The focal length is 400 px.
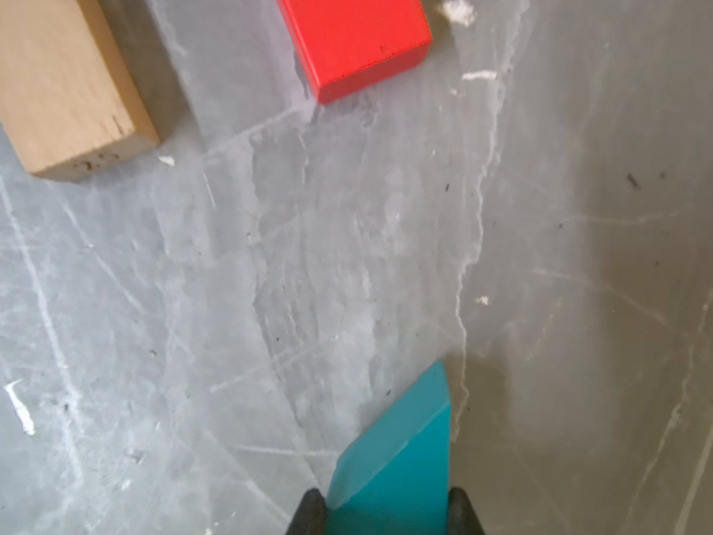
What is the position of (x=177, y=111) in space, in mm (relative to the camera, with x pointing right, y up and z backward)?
(-45, 36, -103)

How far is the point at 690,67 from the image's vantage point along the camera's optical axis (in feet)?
0.393

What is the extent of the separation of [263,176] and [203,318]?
0.126ft

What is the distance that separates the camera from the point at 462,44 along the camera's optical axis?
0.364ft

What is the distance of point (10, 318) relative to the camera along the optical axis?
0.101 metres

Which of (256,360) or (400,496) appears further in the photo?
(256,360)

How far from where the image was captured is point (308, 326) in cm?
11.0

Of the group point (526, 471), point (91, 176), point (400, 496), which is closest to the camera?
point (400, 496)

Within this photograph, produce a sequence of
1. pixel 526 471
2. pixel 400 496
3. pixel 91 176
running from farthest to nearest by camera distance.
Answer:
pixel 526 471, pixel 91 176, pixel 400 496

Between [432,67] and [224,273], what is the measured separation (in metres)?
0.076

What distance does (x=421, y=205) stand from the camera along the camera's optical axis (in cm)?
11.2

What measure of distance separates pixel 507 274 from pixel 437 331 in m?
0.026

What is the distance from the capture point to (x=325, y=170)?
4.26 inches

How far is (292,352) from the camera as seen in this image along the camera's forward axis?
0.110 meters

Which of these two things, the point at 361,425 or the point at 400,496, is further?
the point at 361,425

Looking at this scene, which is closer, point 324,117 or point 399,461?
point 399,461

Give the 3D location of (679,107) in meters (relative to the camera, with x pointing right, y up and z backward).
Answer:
(0.098, 0.045, -0.120)

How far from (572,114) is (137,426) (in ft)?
0.479

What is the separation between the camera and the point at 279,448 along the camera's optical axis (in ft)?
0.367

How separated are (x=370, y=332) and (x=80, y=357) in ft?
0.247

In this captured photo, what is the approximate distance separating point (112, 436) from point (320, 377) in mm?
56

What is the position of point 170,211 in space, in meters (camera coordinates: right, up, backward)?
(-0.047, 0.013, -0.104)

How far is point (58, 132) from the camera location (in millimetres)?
88
